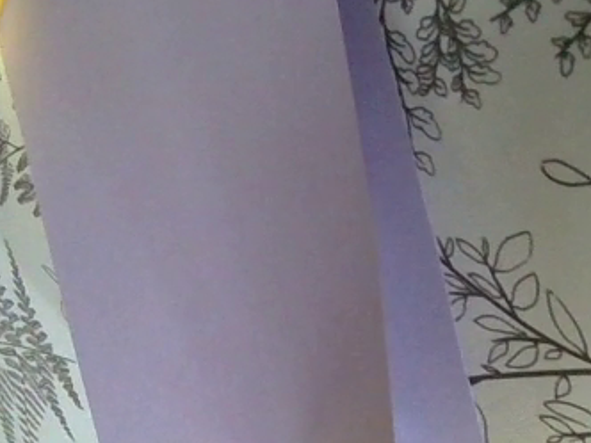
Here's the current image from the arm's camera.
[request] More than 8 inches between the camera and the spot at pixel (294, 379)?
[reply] No
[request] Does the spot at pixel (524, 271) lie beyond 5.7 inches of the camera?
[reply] No
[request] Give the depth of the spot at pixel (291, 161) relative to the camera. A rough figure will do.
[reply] 4 inches
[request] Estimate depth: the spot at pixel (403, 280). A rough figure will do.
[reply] 4 inches
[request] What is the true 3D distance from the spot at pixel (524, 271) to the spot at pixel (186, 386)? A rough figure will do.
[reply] 3 inches
